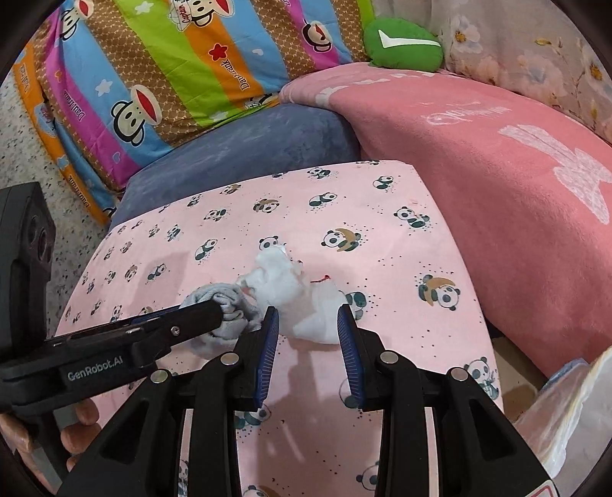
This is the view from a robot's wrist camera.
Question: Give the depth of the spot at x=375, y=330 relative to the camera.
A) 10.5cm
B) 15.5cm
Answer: B

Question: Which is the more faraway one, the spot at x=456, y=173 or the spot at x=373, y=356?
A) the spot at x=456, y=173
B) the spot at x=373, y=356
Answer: A

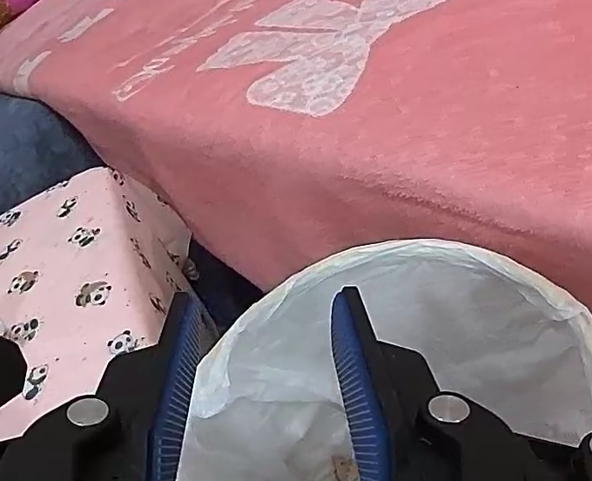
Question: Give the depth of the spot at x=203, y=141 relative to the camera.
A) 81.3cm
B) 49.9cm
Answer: B

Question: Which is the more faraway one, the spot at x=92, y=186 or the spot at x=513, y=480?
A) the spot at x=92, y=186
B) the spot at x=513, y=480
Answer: A

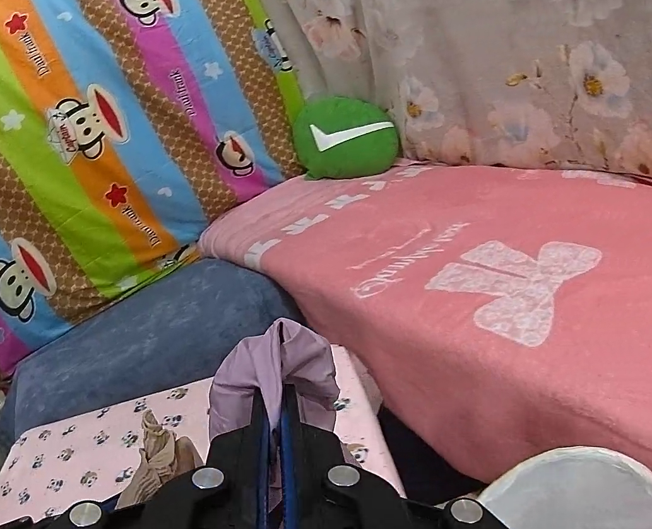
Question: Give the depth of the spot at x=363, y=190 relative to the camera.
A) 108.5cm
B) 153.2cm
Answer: A

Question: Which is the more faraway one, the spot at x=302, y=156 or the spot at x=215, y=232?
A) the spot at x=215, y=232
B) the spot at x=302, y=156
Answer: B

